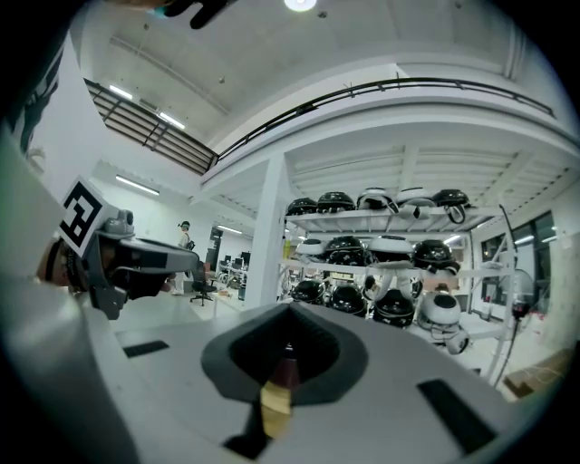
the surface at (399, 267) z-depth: 0.71 m
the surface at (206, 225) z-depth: 4.01 m
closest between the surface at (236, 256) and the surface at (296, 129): The surface at (296, 129)
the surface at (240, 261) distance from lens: 5.92 m
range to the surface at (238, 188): 2.82 m
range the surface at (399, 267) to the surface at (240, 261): 6.08 m
